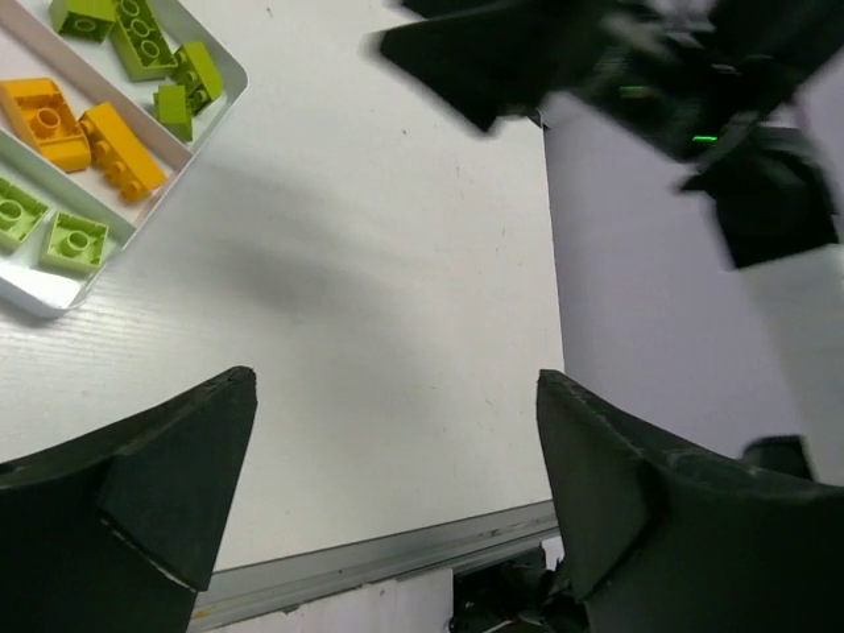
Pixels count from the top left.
Tell me whether the small lime green plastic brick at x=74, y=244 sits left of the fingers. Write 1 for yes and 0 for no.

1

The lime-green brick at x=83, y=25 - right of the hand or not? Write 1 for yes and 0 for no.

0

Along the approach vector, what's the offset from the TCP to the small lime green plastic brick at x=74, y=244 in m? Reply in plain English.

About 0.181 metres along the axis.

how far in front of the tool tip is the lime-green brick at x=83, y=25, along the approach
I need it in m. Reply in plain English.

About 0.321 metres, forward only.

